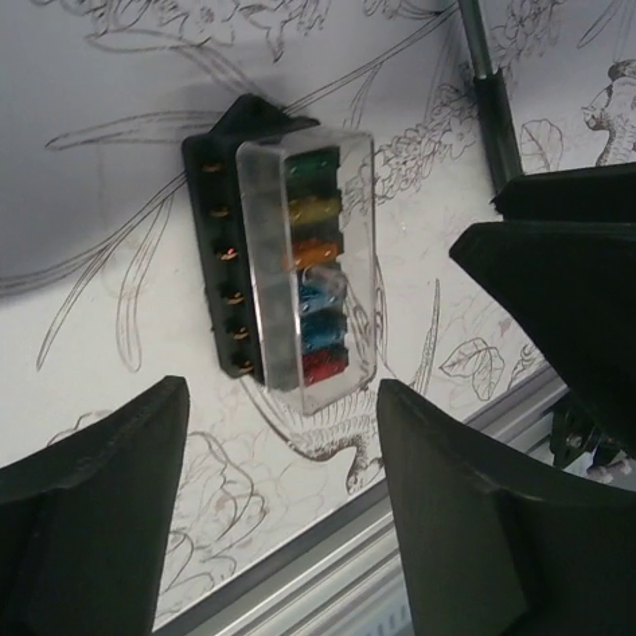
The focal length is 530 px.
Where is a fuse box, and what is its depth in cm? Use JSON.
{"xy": [279, 182], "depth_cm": 15.9}
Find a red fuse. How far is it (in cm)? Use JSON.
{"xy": [323, 363], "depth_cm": 19.6}
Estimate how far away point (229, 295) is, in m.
0.192
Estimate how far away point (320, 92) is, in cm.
19.6
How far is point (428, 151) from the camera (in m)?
0.236
